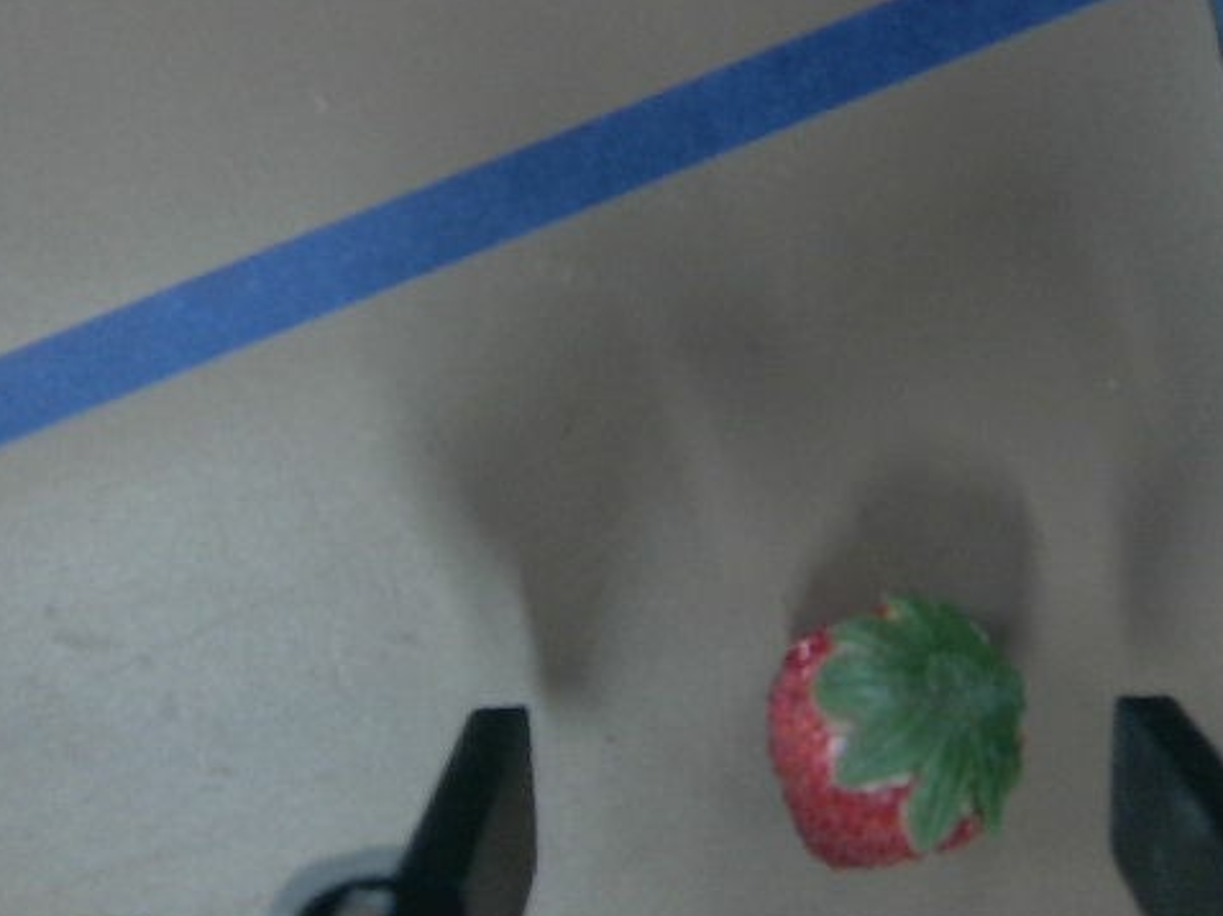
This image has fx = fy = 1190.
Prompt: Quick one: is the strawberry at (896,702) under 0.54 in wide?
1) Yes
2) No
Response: 2

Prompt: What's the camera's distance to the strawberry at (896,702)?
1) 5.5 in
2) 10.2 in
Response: 1

